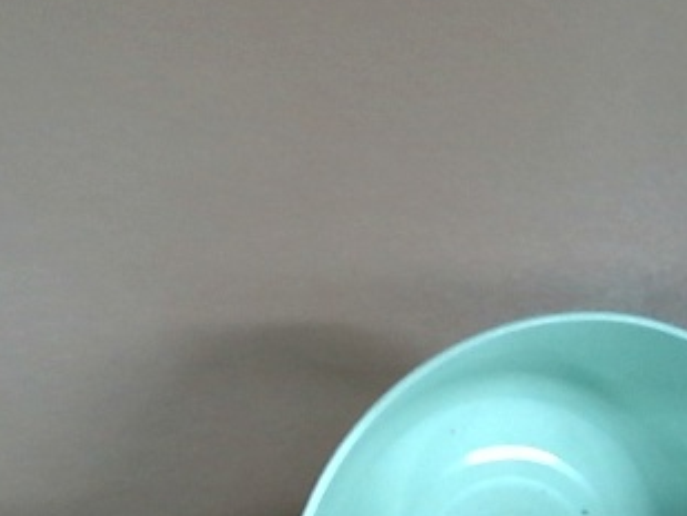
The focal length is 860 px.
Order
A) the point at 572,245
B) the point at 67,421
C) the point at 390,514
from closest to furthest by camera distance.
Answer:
the point at 390,514 → the point at 67,421 → the point at 572,245

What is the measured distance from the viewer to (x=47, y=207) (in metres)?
0.245

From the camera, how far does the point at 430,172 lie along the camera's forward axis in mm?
259

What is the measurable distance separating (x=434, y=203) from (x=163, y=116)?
0.083 meters

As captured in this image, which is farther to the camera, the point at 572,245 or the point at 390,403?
the point at 572,245

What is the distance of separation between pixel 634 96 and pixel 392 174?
79mm

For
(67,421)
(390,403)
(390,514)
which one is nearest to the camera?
(390,403)

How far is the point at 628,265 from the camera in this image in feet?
0.865

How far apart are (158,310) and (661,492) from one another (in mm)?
142

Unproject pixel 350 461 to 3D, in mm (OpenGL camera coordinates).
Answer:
(1, -44, -181)

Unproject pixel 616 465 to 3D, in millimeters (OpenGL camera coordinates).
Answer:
(65, -49, -201)

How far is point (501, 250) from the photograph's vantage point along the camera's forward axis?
0.259 m

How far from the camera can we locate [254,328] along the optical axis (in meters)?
0.249

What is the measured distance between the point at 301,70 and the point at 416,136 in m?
0.039

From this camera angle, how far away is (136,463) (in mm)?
243

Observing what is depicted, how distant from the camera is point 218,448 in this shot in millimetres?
246

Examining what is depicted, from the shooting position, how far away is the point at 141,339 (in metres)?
0.246

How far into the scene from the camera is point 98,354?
0.244 meters

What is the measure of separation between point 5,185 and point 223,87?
0.068m

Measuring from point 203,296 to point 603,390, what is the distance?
11.6 cm

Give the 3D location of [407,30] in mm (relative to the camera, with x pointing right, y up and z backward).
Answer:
(19, 67, -261)

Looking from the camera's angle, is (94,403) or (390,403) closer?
(390,403)

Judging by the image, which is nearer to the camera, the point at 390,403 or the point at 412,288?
the point at 390,403
